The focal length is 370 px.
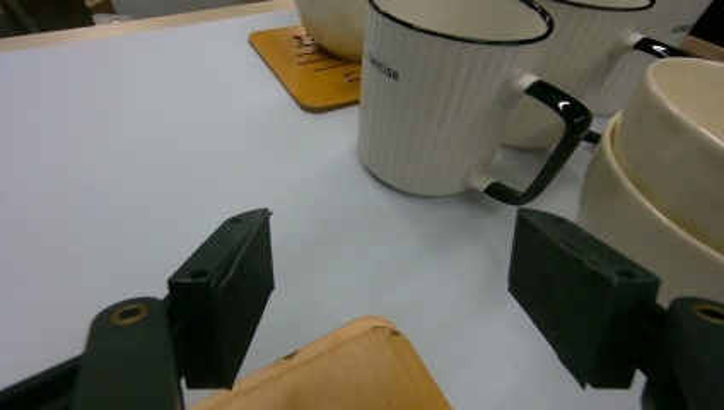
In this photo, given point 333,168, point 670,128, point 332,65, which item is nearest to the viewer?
point 670,128

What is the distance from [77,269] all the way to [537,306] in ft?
0.64

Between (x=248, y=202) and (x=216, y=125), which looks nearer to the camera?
(x=248, y=202)

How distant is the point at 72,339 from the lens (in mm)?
151

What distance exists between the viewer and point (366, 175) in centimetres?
23.2

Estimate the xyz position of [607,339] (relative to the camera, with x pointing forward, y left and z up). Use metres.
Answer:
(0.068, -0.045, -0.025)

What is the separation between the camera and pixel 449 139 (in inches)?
7.30

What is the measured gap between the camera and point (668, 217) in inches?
5.30

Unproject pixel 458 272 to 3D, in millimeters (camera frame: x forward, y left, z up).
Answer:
(189, -50, -34)

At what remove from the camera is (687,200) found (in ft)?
0.42

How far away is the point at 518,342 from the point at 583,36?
16.2 cm

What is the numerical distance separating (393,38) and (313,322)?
0.13m

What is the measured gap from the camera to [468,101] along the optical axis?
16.8cm

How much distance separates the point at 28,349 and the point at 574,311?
19.4 cm

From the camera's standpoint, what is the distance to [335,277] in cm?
18.1

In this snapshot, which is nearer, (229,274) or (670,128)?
(229,274)

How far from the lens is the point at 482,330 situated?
0.552 ft

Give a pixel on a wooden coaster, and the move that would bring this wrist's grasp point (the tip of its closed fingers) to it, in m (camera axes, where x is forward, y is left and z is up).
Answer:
(359,368), offset (0.031, 0.010, -0.056)

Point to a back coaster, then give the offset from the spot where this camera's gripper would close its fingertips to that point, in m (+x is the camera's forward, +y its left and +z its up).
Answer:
[316,72], offset (0.192, 0.046, 0.117)
